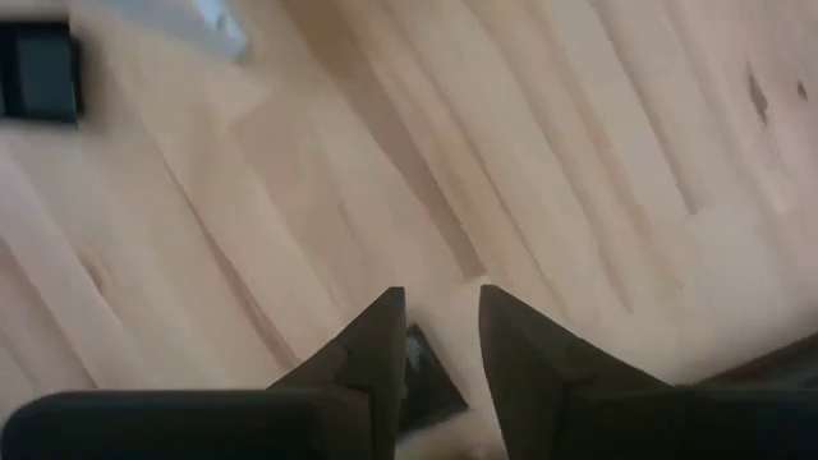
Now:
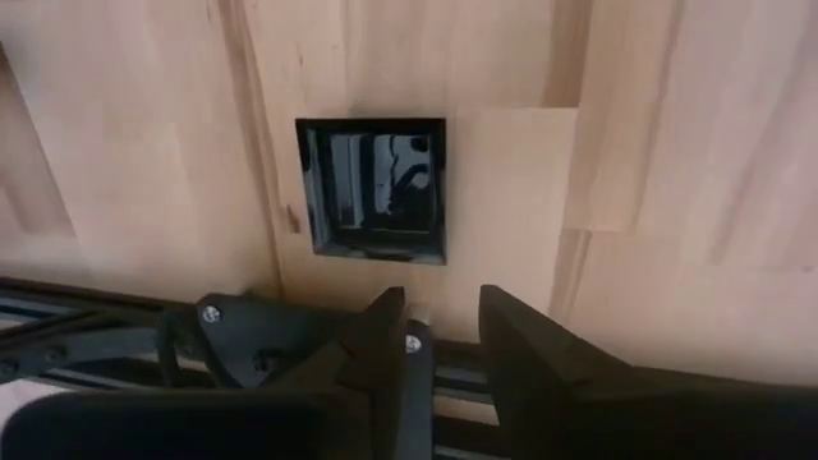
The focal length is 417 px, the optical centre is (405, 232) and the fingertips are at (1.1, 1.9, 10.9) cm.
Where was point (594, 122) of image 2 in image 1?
[500, 272]
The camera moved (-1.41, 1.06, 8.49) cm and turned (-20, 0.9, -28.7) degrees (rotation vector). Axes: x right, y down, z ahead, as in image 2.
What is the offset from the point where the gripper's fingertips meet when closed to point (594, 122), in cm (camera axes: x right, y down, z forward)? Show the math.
In image 1: (500, 272)
Lens distortion: small
Without the rotation = (500, 272) rotated by (20, -0.9, 28.7) degrees = (499, 171)
Parallax in x = 499 - 594 = -95 px
Pixels from centre = 499 - 405 = 94 px
Depth = (focal length · move right - pixels from centre · move ahead) / parallax = (417 · (-1.41) - 94 · 8.49) / (-95) = (-587.97 - 798.06) / (-95) = -1386.03 / (-95) = 14.6 cm
Right of the camera = (x - centre x) · depth / focal length = (594 - 405) · 14.6 / 417 = 6.6 cm
Down from the camera = (y - centre y) · depth / focal length = (122 - 232) · 14.6 / 417 = -3.9 cm
From the fingertips = (right, down, depth) - fingertips = (6.6, -3.9, 14.6) - (1.1, 1.9, 10.9) = (5.5, -5.8, 3.7) cm
Would the fingertips close on that exact spot? no
